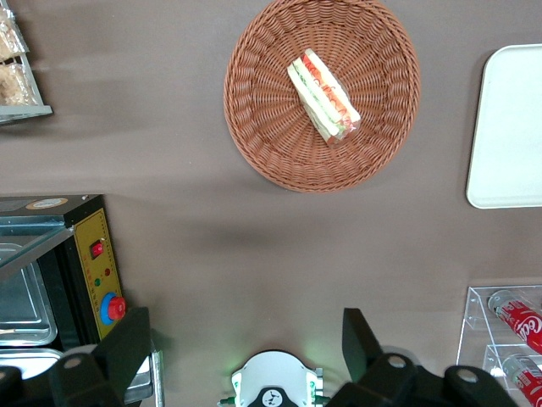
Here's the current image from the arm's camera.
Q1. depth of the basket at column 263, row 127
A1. 0.549 m

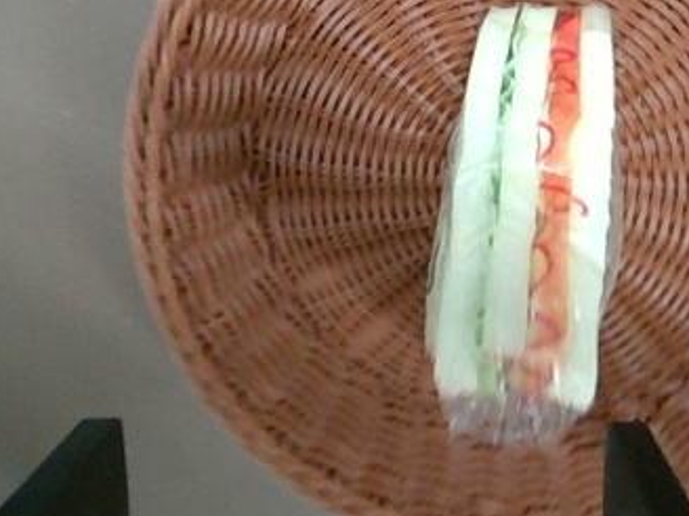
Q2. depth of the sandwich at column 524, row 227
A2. 0.237 m

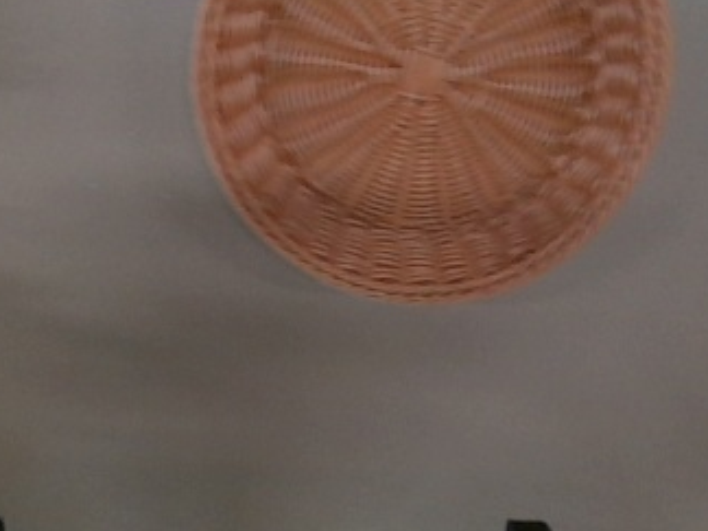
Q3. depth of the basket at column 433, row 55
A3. 0.561 m

